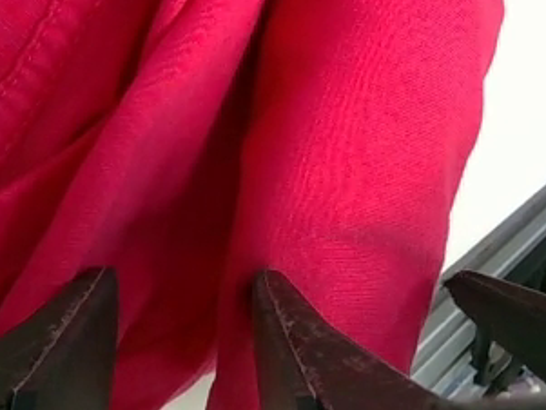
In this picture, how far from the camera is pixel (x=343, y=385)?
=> 8.5 cm from the camera.
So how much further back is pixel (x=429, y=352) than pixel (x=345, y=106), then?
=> Depth difference is 23.8 cm.
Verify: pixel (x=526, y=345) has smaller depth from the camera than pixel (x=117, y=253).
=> No.
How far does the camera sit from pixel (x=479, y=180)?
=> It's roughly 35.4 cm from the lens.
